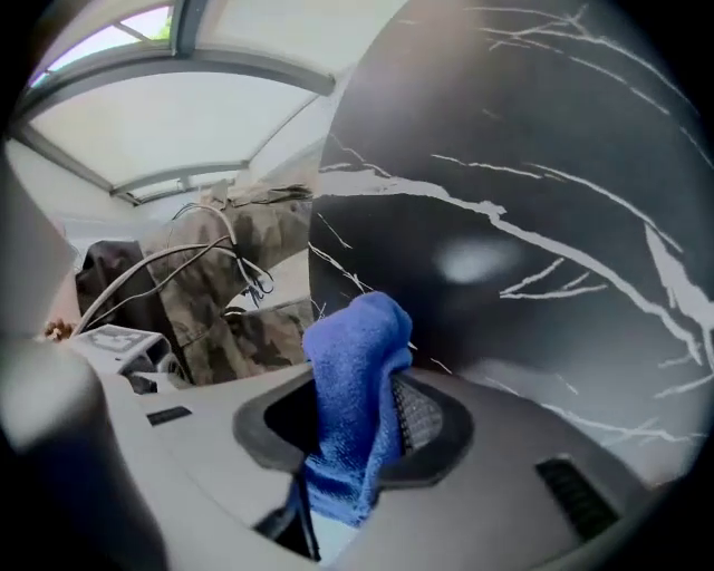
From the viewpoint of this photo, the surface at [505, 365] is 0.071 meters away.
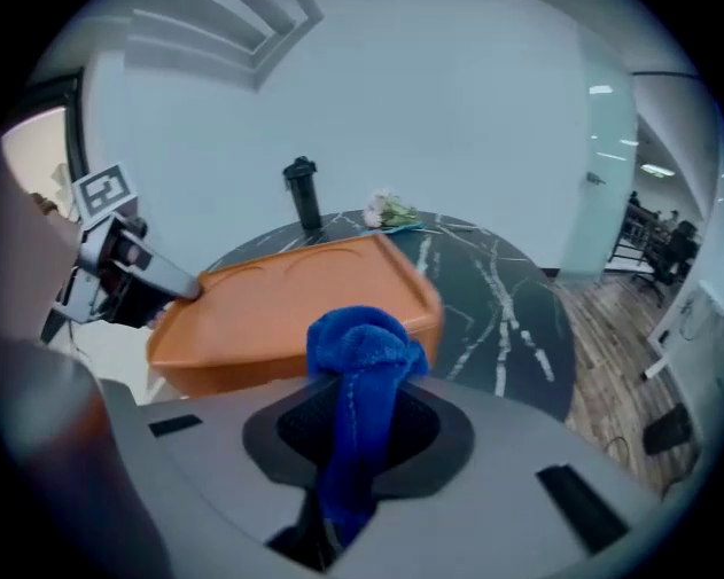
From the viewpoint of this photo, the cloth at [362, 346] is 0.094 meters away.
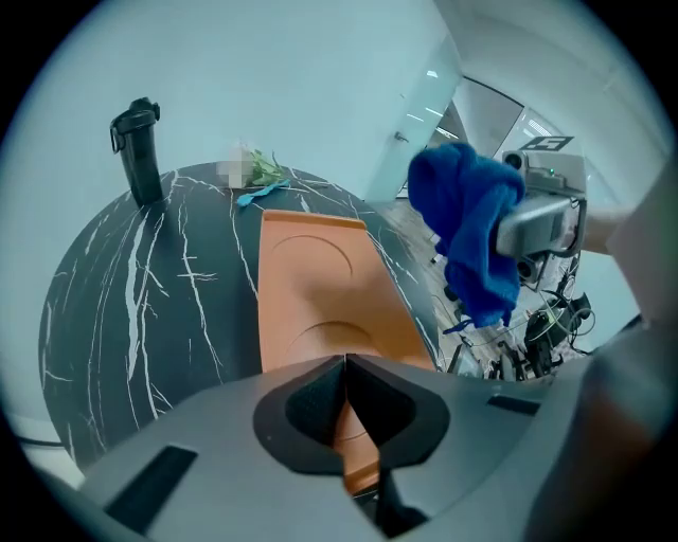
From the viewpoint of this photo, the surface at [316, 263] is 0.153 meters away.
